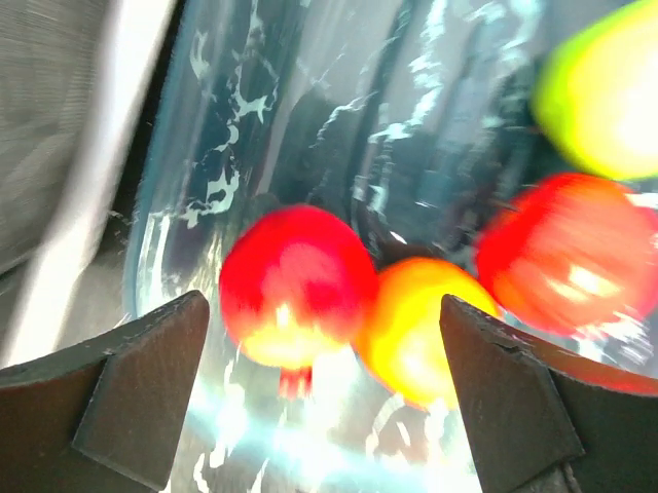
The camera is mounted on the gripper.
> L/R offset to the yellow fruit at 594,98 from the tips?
Maybe 11.7 cm to the right.
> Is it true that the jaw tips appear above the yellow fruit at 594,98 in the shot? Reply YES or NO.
NO.
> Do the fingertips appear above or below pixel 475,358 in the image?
The fingertips appear above pixel 475,358 in the image.
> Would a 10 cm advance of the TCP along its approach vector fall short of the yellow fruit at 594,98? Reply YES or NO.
NO
